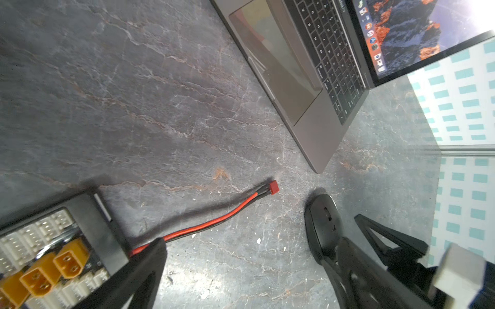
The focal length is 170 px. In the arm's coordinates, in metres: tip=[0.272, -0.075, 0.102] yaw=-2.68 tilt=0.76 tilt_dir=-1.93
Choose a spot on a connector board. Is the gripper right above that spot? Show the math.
Connector board: at (53, 254)
Spot straight below the gripper: (199, 208)
Gap right in the picture ≈ -0.093 m
Gap up in the picture ≈ -0.007 m
Picture right, in the arm's axes = (cos(yaw), sin(yaw)) = (cos(-2.68), sin(-2.68)) = (-0.895, -0.445)
Picture up, in the arm's axes = (-sin(yaw), cos(yaw)) = (0.445, -0.895)
Move = gap right · picture right + gap up · picture up = -0.093 · (-0.895, -0.445) + (-0.007) · (0.445, -0.895) = (0.080, 0.048) m
Goal = tip + move = (0.272, -0.075) + (0.080, 0.048) = (0.352, -0.027) m
Length of the move = √(0.080² + 0.048²) = 0.093 m
Lined up (within 0.02 m)? 0.093 ≥ 0.02, so no
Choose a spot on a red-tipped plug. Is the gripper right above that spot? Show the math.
Red-tipped plug: at (274, 187)
Spot straight below the gripper: (199, 208)
Gap right in the picture ≈ 0.087 m
Gap up in the picture ≈ 0.011 m
Picture right, in the arm's axes = (cos(yaw), sin(yaw)) = (cos(-2.68), sin(-2.68)) = (-0.895, -0.445)
Picture up, in the arm's axes = (-sin(yaw), cos(yaw)) = (0.445, -0.895)
Move = gap right · picture right + gap up · picture up = 0.087 · (-0.895, -0.445) + 0.011 · (0.445, -0.895) = (-0.073, -0.049) m
Goal = tip + move = (0.272, -0.075) + (-0.073, -0.049) = (0.199, -0.124) m
Length of the move = √((-0.073)² + (-0.049)²) = 0.088 m
Lined up (within 0.02 m)? 0.088 ≥ 0.02, so no
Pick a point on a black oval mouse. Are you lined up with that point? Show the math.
Black oval mouse: at (321, 224)
Spot straight below the gripper: (199, 208)
Gap right in the picture ≈ 0.166 m
Gap up in the picture ≈ -0.045 m
Picture right, in the arm's axes = (cos(yaw), sin(yaw)) = (cos(-2.68), sin(-2.68)) = (-0.895, -0.445)
Picture up, in the arm's axes = (-sin(yaw), cos(yaw)) = (0.445, -0.895)
Move = gap right · picture right + gap up · picture up = 0.166 · (-0.895, -0.445) + (-0.045) · (0.445, -0.895) = (-0.169, -0.034) m
Goal = tip + move = (0.272, -0.075) + (-0.169, -0.034) = (0.103, -0.109) m
Length of the move = √((-0.169)² + (-0.034)²) = 0.172 m
Lined up (within 0.02 m)? 0.172 ≥ 0.02, so no
